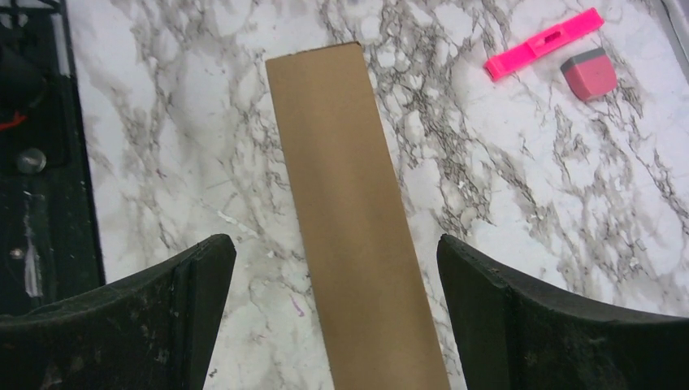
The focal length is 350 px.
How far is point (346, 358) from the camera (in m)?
0.19
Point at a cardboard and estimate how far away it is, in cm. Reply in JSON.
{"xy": [371, 302], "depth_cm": 19.2}
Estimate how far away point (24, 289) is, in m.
0.37
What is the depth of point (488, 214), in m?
0.39
